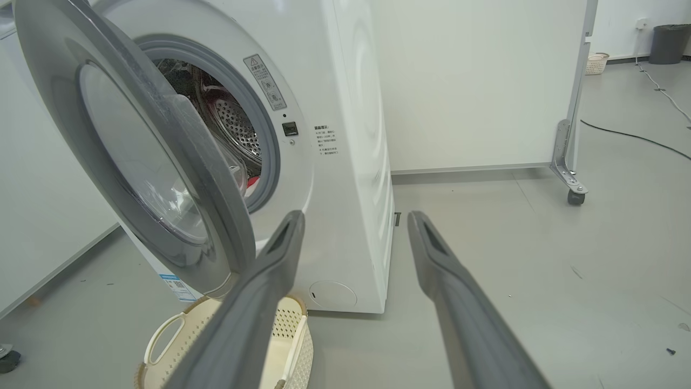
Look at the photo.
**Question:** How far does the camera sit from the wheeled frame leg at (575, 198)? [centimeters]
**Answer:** Its depth is about 76.6 centimeters.

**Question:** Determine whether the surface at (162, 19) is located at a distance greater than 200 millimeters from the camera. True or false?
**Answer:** true

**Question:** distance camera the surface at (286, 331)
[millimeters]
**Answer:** 563 millimeters from the camera.

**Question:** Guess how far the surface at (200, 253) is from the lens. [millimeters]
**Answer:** 423 millimeters, roughly.

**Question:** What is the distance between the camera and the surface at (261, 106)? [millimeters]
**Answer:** Depth: 380 millimeters.

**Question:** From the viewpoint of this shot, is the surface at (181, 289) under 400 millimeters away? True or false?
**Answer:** false

